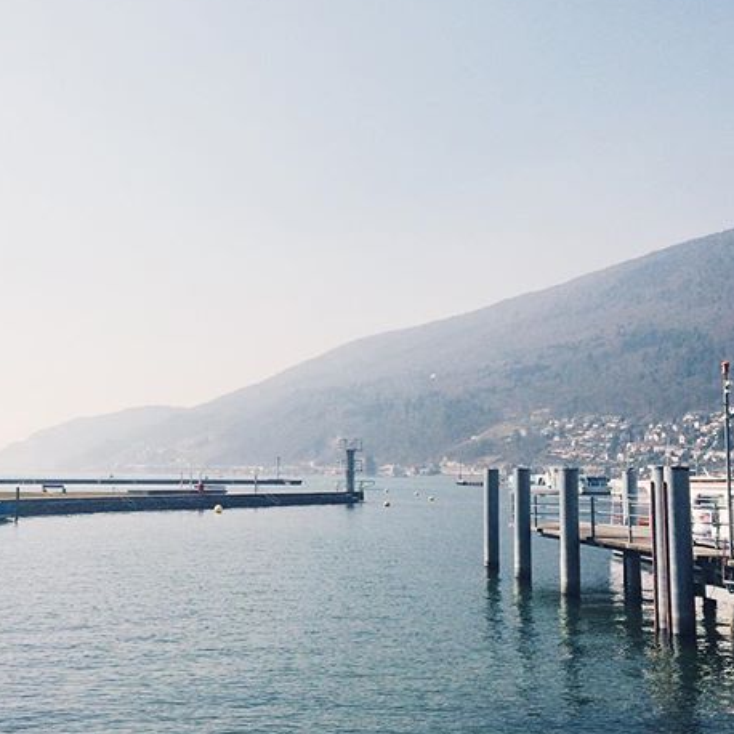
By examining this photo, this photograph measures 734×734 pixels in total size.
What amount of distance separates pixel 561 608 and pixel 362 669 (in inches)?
635

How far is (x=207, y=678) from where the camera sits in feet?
121

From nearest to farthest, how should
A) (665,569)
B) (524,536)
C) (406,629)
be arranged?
1. (665,569)
2. (406,629)
3. (524,536)

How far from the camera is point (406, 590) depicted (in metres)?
61.4

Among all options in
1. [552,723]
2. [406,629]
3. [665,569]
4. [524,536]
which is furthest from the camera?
[524,536]

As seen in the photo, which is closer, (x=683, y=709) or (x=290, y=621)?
(x=683, y=709)

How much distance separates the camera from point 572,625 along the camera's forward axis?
47029 mm

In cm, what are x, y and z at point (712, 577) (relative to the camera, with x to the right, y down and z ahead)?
(1367, 833, 4112)

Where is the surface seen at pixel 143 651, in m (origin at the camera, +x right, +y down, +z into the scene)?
(-9.06, 11.50, 41.78)

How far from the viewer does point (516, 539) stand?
5693 cm

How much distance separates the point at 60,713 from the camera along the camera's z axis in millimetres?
32011

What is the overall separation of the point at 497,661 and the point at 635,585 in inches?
542

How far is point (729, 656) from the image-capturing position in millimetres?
39871

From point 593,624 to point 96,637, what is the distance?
881 inches

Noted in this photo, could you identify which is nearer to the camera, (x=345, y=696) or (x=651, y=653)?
(x=345, y=696)

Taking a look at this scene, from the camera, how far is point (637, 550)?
159 ft

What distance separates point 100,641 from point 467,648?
15.6 meters

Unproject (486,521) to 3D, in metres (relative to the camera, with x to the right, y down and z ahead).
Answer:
(7.38, 9.56, 63.81)

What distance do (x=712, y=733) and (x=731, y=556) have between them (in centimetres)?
1116

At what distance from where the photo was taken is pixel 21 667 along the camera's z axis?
128 ft

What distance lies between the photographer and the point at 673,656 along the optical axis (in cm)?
3916

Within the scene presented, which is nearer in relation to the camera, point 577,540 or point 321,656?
point 321,656

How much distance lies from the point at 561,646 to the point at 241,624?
15319 millimetres
